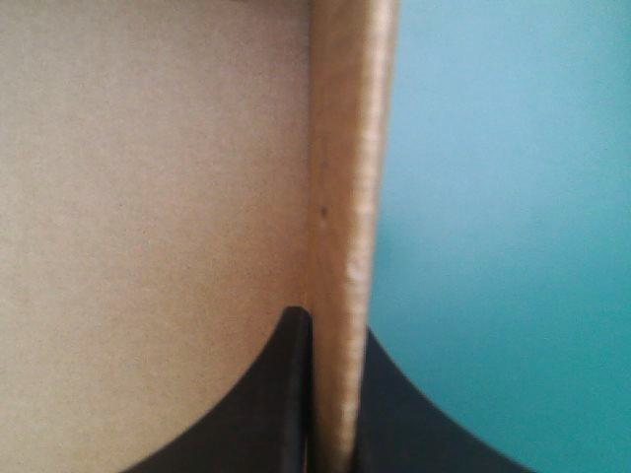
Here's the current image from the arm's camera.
- Which would the camera see as farther away: the spot at 125,84 or the spot at 598,320?
= spot at 598,320
- How far is it from the spot at 255,304 over to the spot at 206,368? Answer in cm. Just the number.
= 2.9
- Is it the spot at 365,435 or the spot at 605,236 that's farther from the camera?
= spot at 605,236
- In this picture, how far from the camera is the spot at 498,134? Answer in cm. Just the number.
= 18.0
- The spot at 206,368 — depth? Answer in cm. Just the number.
= 17.5
- Please report the distance between the lens and the spot at 255,304. Answer in cm. Just the number.
= 17.3
- Length of the straight line joining the spot at 598,320 and the spot at 365,435? Answer in cm. Just the number.
= 17.0
